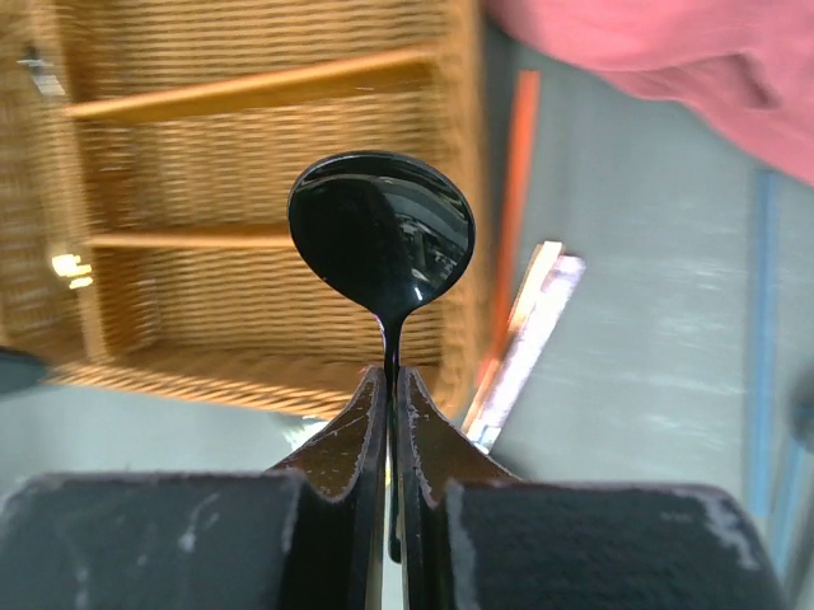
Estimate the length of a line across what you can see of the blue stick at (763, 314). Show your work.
Real span ≈ 19.3 cm
Edge pixels: (758, 517), (767, 169)
Span in pixels = √((767 - 758)² + (517 - 169)²) = 348 px
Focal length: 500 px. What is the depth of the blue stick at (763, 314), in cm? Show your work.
Depth = focal length × real span / span in pixels = 500 × 19.3 / 348 = 27.7 cm
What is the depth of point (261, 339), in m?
0.36
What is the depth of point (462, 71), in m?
0.23
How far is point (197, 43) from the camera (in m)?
0.33
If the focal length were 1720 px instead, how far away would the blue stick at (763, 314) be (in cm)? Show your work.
Depth = focal length × real span / span in pixels = 1720 × 19.3 / 348 = 95.4 cm
